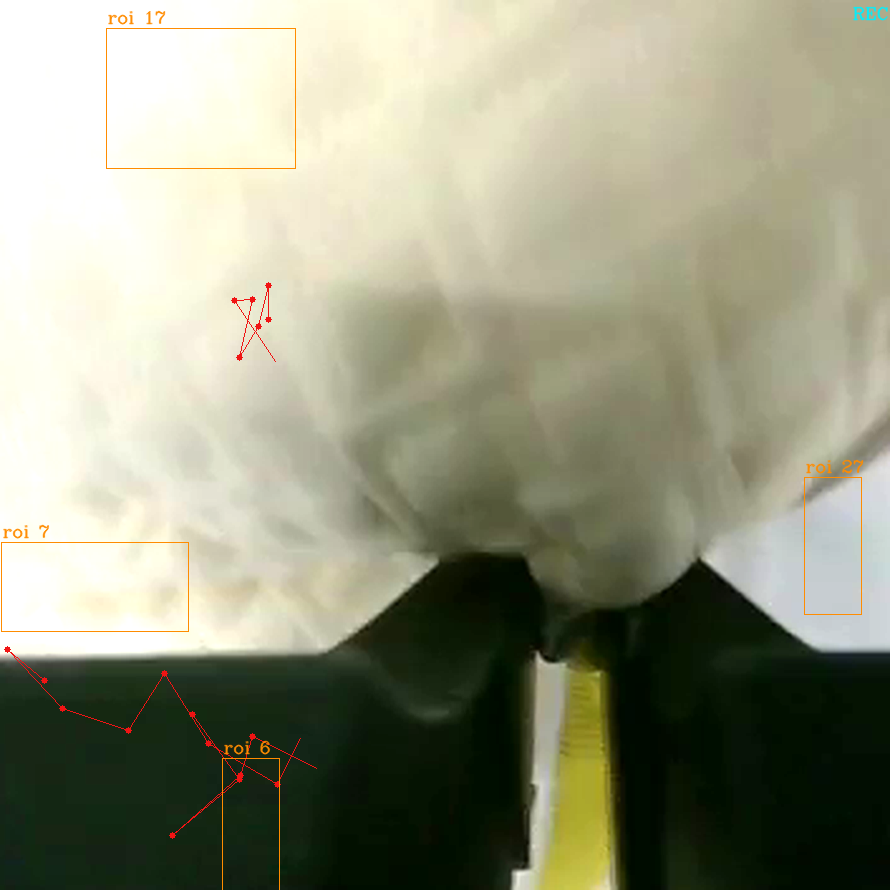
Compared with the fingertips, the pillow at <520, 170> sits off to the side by 0.6 centimeters left.
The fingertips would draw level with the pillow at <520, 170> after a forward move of 2.3 centimeters.
